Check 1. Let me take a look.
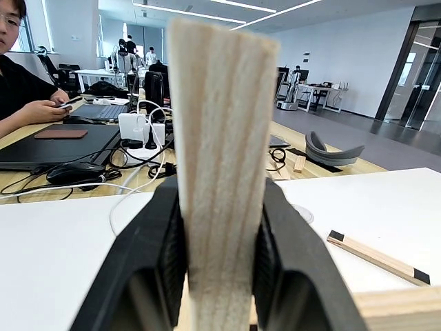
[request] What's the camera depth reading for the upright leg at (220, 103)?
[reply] 5.1 centimetres
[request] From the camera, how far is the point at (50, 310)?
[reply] 21.5 centimetres
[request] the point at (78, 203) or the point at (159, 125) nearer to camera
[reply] The point at (78, 203)
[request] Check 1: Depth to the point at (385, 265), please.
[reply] 30.8 centimetres
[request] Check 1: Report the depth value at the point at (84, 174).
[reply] 44.3 centimetres
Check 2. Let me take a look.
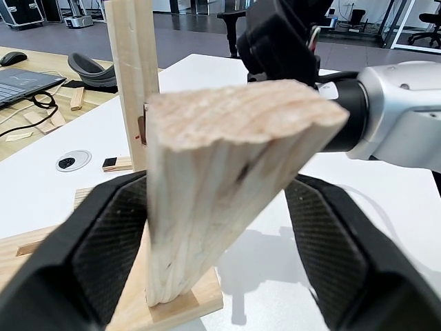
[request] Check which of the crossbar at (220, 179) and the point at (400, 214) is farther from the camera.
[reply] The point at (400, 214)
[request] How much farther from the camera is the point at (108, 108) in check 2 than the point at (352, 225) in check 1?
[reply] 11.1 centimetres
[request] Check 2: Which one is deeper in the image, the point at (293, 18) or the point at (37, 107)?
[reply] The point at (37, 107)
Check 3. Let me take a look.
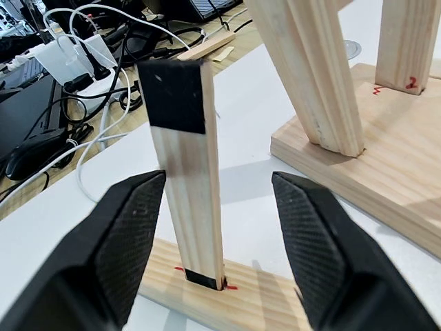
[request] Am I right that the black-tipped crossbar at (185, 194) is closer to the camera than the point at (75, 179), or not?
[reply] Yes
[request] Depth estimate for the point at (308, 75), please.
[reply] 11.4 centimetres
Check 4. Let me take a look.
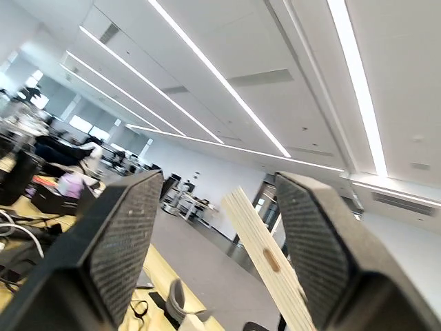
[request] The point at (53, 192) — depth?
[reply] 94.2 centimetres
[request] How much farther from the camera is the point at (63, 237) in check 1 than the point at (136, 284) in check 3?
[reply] 23.2 centimetres
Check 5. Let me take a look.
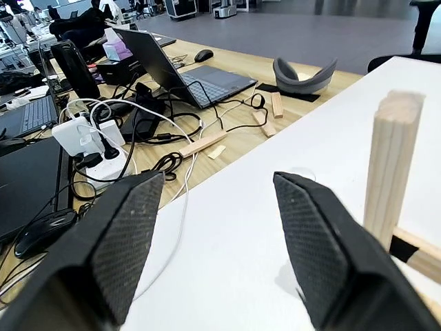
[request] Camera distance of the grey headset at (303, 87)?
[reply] 60.3 centimetres
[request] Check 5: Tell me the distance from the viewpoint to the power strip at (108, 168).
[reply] 47.4 centimetres
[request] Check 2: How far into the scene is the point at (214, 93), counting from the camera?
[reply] 6.9 centimetres
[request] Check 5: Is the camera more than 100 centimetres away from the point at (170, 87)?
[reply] No
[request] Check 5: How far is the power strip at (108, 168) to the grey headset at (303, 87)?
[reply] 56.2 centimetres
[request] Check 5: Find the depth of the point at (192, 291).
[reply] 28.0 centimetres
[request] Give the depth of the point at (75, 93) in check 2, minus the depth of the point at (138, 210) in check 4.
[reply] 49.7 centimetres
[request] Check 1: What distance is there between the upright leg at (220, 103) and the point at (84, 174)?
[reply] 48.4 centimetres
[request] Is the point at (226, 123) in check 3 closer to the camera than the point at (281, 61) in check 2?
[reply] No
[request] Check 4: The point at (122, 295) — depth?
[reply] 6.7 centimetres
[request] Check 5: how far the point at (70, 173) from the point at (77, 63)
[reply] 53.2 centimetres
